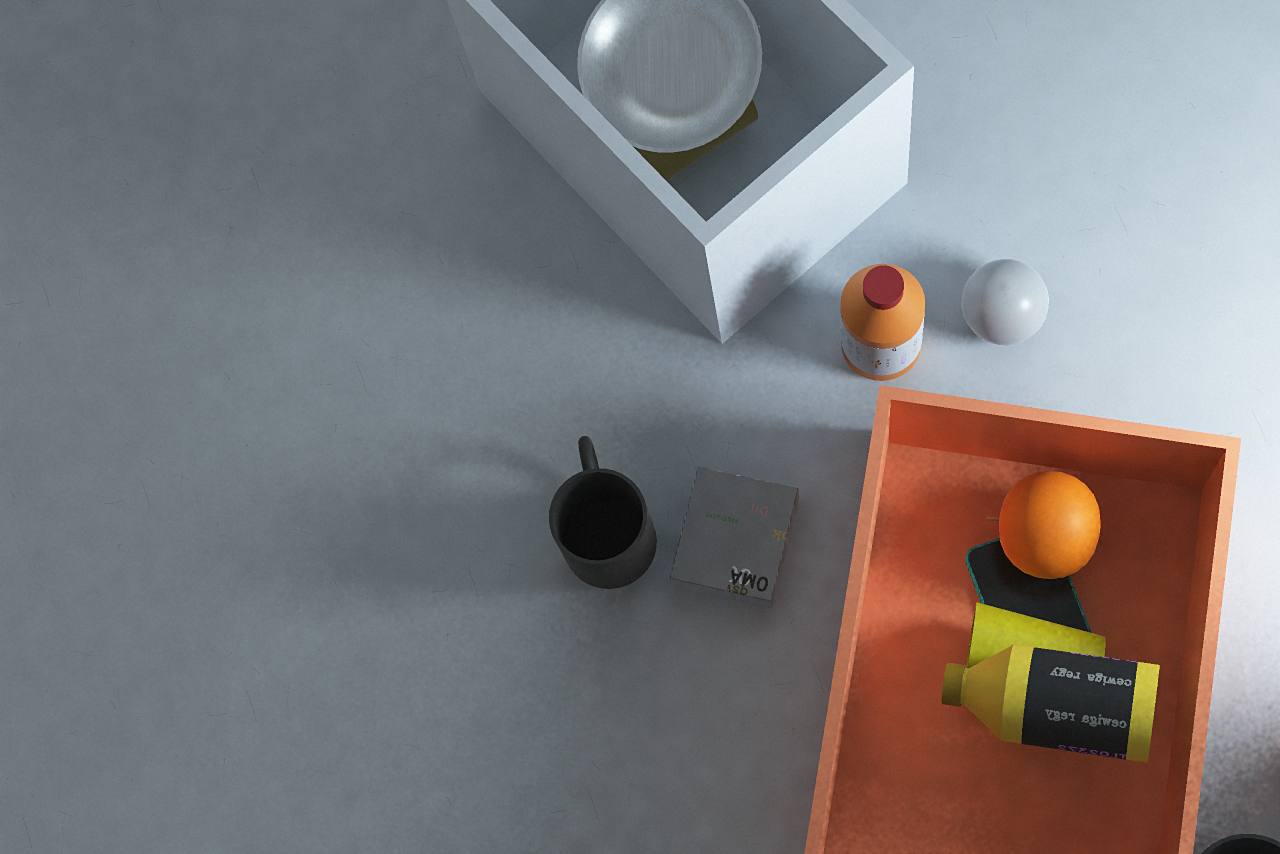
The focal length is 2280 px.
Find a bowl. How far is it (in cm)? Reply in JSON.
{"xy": [670, 68], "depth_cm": 171.9}
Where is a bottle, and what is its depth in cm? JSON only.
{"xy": [1060, 700], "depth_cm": 158.4}
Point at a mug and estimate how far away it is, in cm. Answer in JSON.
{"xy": [602, 524], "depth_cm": 177.5}
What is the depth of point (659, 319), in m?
1.822
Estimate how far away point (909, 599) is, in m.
1.738
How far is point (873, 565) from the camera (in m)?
1.748
